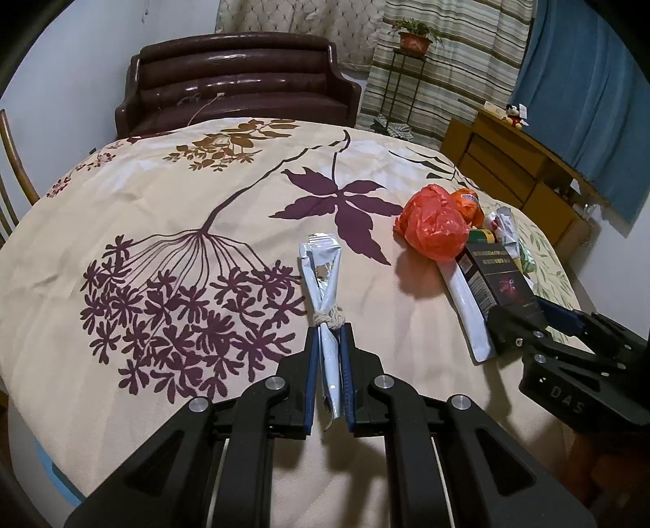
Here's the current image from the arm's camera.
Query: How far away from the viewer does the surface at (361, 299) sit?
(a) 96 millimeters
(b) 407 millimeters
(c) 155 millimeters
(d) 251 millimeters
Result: c
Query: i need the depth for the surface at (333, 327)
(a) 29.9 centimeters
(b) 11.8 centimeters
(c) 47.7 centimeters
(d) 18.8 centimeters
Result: b
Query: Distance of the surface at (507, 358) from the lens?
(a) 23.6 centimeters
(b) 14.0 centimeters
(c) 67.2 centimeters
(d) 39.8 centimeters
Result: b
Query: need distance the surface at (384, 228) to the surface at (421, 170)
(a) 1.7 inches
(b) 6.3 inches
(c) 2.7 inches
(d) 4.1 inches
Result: b
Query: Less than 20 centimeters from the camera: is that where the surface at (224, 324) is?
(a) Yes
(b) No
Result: a
